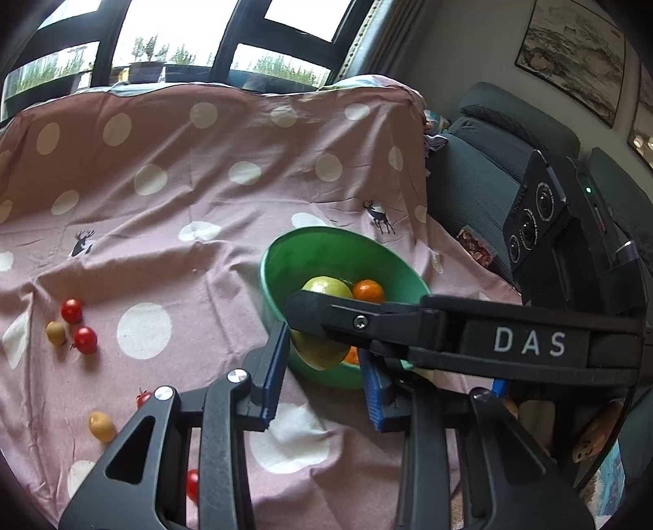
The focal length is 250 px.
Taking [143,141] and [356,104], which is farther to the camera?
[356,104]

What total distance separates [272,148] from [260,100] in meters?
0.151

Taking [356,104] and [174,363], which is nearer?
[174,363]

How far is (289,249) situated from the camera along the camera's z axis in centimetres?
29.6

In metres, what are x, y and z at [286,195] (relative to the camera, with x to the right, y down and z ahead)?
(-0.085, -0.148, 0.503)

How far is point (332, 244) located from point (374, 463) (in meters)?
0.267

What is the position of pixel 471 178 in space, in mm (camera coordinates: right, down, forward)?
(467, -288, 679)

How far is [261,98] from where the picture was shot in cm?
50.6

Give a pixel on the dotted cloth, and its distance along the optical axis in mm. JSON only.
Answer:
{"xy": [204, 196], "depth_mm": 402}

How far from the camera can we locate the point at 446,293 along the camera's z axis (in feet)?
1.570

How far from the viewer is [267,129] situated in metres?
0.509

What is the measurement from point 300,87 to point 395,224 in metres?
1.128

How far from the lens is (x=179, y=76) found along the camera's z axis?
743 mm

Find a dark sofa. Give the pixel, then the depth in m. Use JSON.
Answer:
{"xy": [482, 179], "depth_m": 0.666}

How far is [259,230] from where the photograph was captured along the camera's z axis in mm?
394

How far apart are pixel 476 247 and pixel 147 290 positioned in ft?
2.325

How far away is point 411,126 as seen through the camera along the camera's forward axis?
59.7 centimetres

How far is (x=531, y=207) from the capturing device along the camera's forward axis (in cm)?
9.1

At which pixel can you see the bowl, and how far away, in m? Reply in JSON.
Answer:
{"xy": [282, 261], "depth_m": 0.296}

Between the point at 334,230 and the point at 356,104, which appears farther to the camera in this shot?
the point at 356,104
